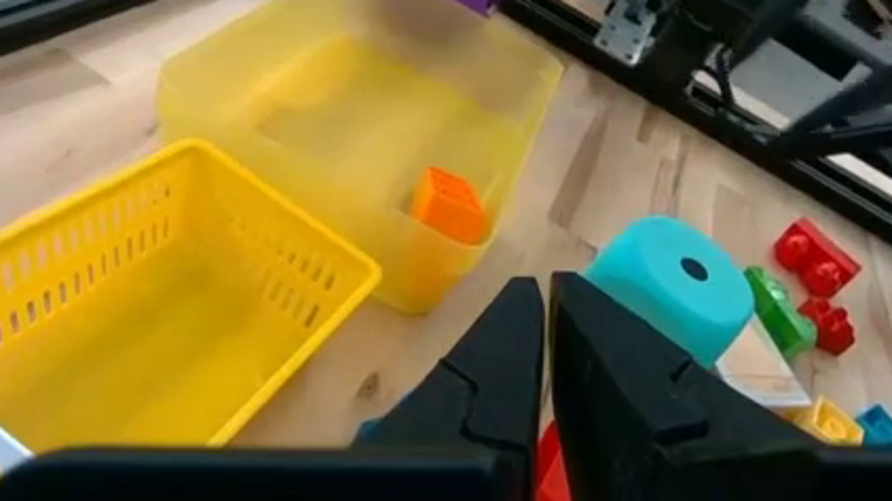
Of the orange brick at (444, 208) and the yellow bin at (360, 87), the one closer to the gripper's fingertips is the orange brick.
The yellow basket at (125, 320) appears at a camera distance of 303 mm.
In the wrist camera image, the vertical offset of the yellow basket at (125, 320) from the gripper's pointing line is 105 mm down.
From the hand's current position, the yellow basket at (125, 320) is to the left.
